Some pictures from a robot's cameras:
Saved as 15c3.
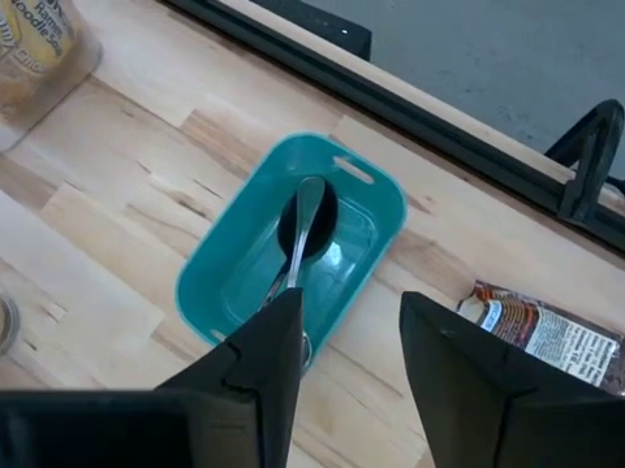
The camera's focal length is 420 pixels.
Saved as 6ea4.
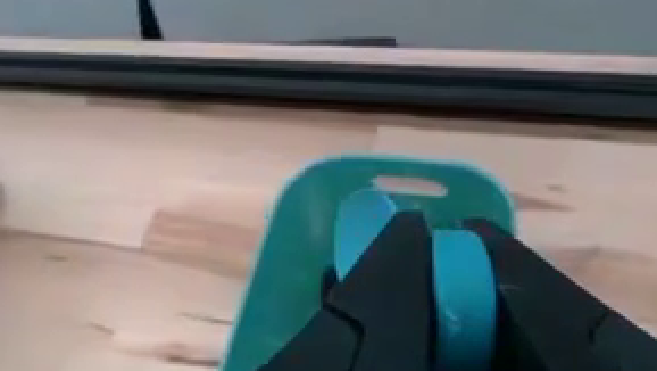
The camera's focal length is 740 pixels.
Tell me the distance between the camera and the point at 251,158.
0.417 m
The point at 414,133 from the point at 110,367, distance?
0.194 m
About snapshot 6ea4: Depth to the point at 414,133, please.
0.390 m
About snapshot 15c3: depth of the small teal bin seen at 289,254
0.314 m
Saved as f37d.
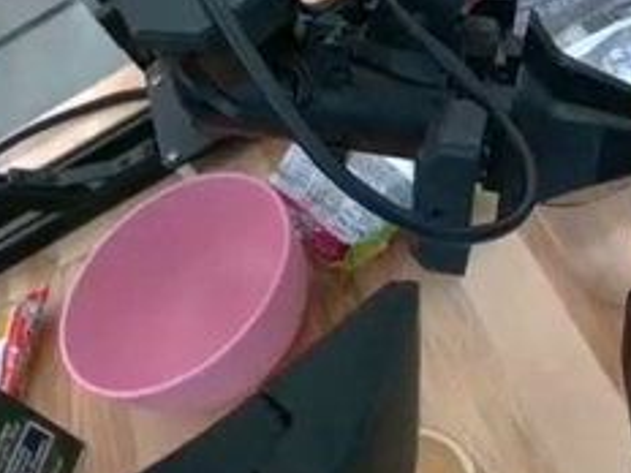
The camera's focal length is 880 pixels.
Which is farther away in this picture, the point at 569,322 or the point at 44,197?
The point at 44,197
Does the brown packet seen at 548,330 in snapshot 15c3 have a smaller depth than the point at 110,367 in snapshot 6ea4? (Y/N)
Y
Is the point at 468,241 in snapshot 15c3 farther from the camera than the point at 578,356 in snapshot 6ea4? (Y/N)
Y
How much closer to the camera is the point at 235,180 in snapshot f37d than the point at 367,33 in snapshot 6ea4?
1.025 m
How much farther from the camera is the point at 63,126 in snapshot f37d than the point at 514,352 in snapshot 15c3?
0.747 m
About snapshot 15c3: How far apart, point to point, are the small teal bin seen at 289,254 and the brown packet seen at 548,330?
0.194 m
